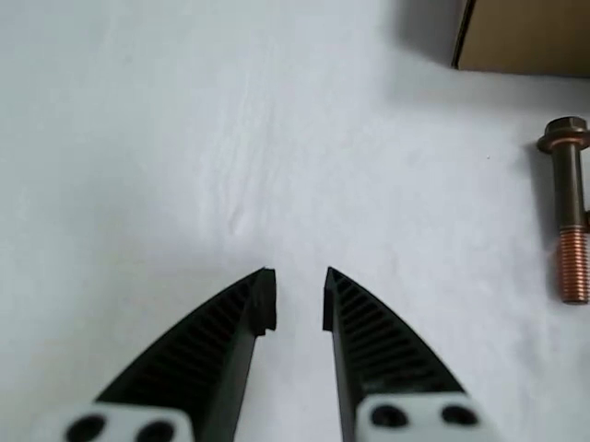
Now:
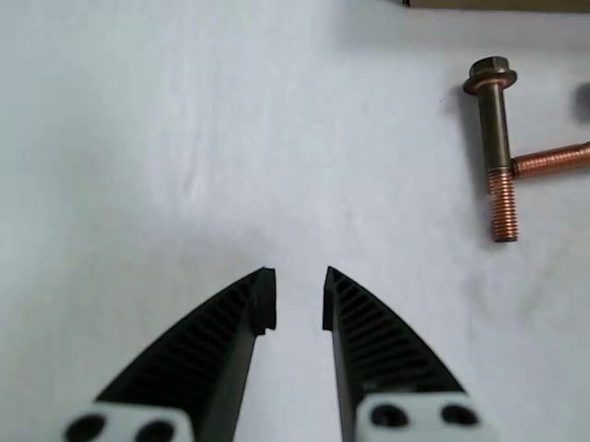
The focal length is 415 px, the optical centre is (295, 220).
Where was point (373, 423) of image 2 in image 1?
on the gripper
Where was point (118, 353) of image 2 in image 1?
hidden
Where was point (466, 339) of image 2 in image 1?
[528, 404]
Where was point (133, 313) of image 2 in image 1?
hidden
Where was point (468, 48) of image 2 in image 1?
[542, 109]
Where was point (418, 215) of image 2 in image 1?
[482, 267]
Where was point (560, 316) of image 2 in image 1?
out of view
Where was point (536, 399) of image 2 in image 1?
out of view
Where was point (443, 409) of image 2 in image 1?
on the gripper
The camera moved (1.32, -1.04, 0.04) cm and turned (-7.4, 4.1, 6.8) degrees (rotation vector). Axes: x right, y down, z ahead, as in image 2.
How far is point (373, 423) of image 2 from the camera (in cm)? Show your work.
Match in image 1: it moves with the camera, so can't triangulate
Estimated depth ≈ 7.3 cm
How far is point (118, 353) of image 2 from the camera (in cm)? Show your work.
Match in image 1: hidden, so can't triangulate
Estimated depth ≈ 18.5 cm
